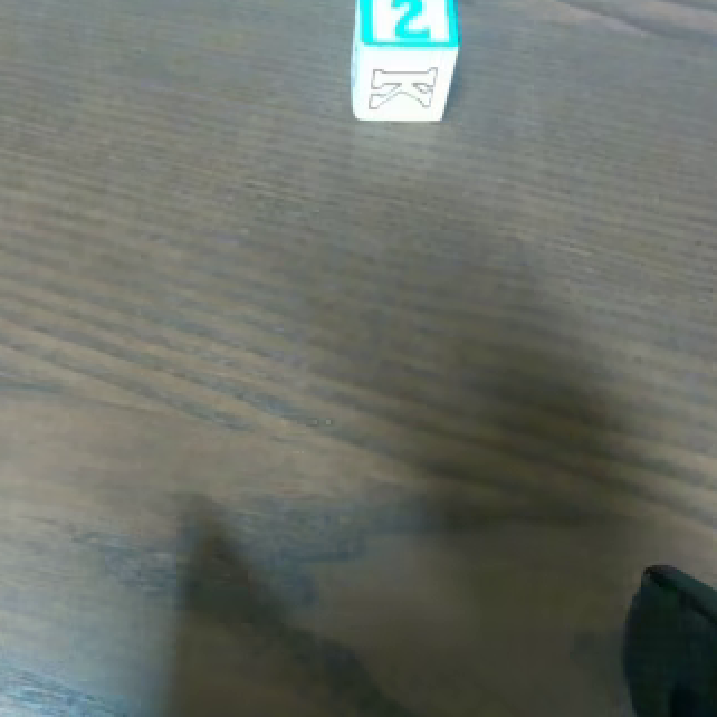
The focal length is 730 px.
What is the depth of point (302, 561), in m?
0.173
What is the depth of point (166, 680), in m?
0.161
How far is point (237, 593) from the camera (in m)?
0.170
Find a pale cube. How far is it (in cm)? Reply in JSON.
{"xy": [405, 14], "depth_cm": 21.8}
